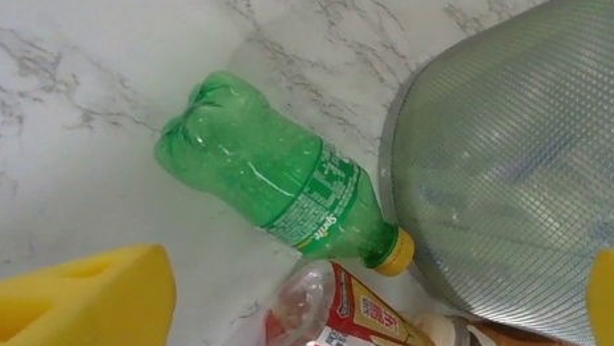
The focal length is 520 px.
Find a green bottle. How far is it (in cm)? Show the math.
Position in the image: (231, 147)
Edge pixels: (263, 229), (322, 141)
Size in the image = √((322 - 263)² + (229 - 141)²) = 106 px
Real size ≈ 5.6 cm
Depth = focal length × real size / size in the image = 520 × 5.6 / 106 = 27.5 cm
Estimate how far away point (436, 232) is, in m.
0.320
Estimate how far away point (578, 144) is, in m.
0.228
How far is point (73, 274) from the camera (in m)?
0.079
